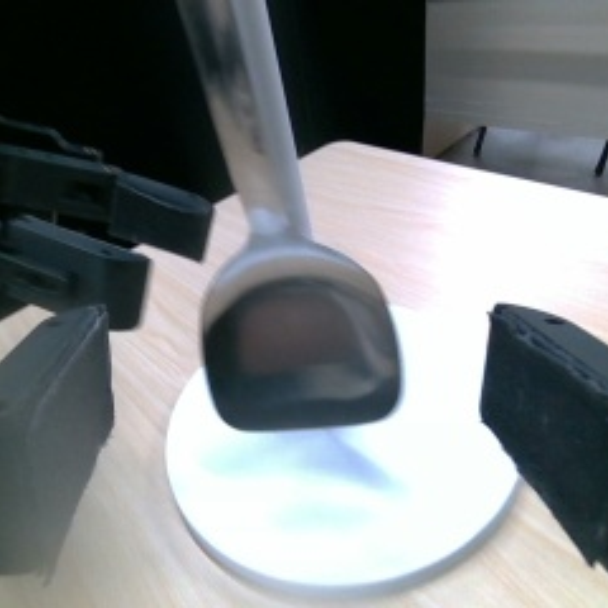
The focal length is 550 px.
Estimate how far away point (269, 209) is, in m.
0.239
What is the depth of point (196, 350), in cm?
43.1
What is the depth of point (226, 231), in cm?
57.5
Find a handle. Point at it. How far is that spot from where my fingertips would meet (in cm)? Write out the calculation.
Where the fingertips would meet: pixel (293, 335), depth ≈ 11.2 cm
Handle: pixel (257, 130), depth ≈ 21.7 cm
Ahead = object depth - fingertip depth = 21.7 - 11.2 = 10.5 cm
Right of the fingertips ≈ -0.6 cm
Down from the fingertips ≈ -7.5 cm
Total distance = sqrt(ahead^2 + right^2 + down^2) = sqrt(10.5^2 + (-0.6)^2 + (-7.5)^2) = 12.9 cm
